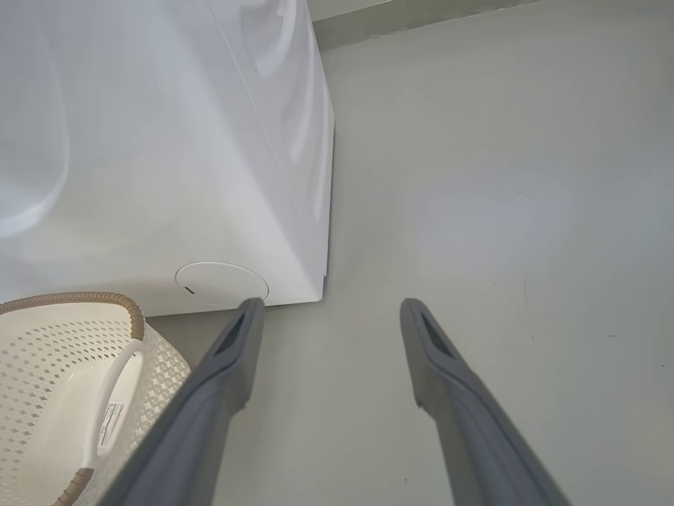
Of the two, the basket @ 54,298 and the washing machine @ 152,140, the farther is the basket.
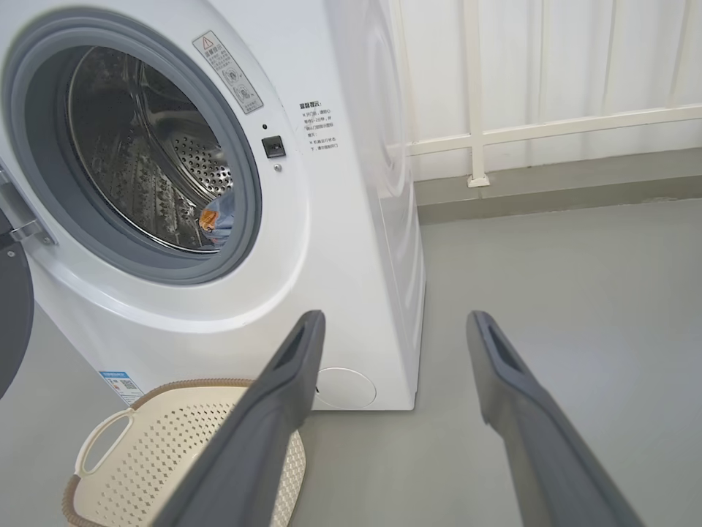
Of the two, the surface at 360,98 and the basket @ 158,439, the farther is the basket @ 158,439.
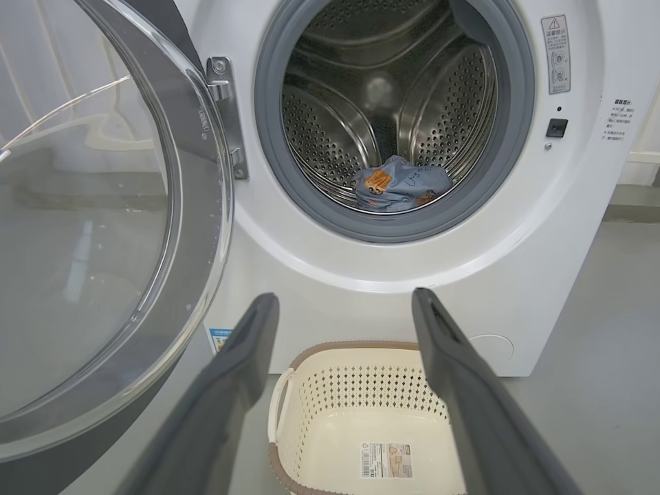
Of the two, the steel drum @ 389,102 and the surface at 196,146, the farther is the steel drum @ 389,102.
